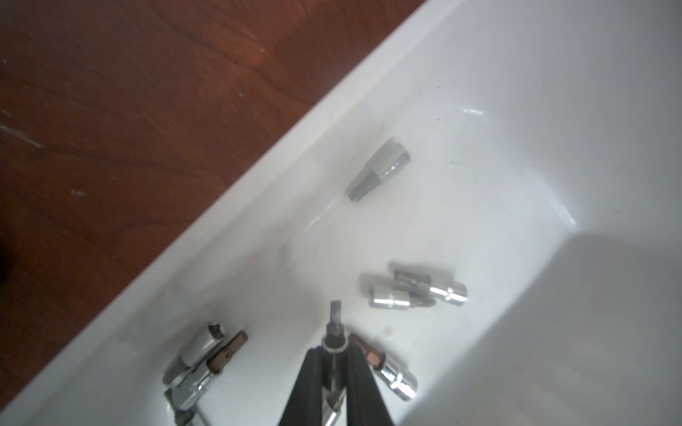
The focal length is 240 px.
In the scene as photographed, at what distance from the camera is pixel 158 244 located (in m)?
0.118

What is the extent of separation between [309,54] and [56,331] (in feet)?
0.586

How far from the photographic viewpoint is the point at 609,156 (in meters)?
0.122

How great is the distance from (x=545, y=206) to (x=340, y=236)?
10.9cm

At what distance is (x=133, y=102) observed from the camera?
118 mm

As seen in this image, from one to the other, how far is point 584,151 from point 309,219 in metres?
0.147

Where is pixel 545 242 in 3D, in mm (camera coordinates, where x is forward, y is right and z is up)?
(126, 111, -11)

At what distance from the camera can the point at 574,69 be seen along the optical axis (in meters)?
0.110

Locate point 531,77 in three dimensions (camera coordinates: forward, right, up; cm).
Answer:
(11.9, 9.8, 6.6)

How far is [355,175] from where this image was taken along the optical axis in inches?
4.74

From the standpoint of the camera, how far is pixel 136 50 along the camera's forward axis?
11.7cm

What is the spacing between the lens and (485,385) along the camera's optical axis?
0.393ft

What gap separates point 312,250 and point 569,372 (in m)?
0.126

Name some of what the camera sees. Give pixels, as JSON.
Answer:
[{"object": "storage box", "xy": [243, 199]}]

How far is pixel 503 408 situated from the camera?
4.43 inches
